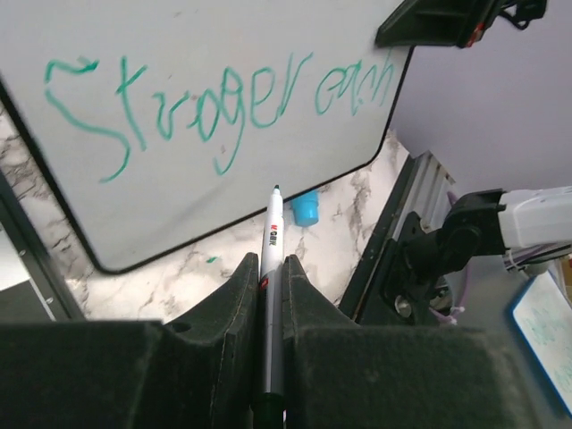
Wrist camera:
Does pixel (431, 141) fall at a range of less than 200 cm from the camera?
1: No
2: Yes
2

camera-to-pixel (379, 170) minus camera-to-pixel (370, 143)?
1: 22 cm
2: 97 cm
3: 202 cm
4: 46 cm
1

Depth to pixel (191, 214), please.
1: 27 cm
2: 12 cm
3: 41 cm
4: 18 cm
1

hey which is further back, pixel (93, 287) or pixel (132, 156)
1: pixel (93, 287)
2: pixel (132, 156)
1

